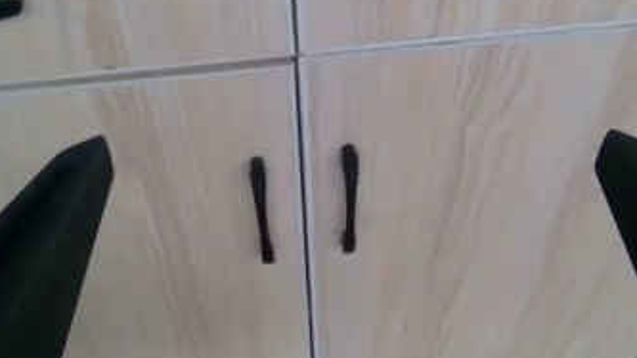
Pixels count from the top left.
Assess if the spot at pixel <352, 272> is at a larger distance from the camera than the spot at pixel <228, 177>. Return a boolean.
True
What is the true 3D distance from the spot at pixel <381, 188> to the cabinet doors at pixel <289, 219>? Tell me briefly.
About 9.3 centimetres.
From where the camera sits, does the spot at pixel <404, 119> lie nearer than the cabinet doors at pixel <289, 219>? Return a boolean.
True
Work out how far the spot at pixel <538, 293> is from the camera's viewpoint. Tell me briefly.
I'd estimate 77.3 centimetres.
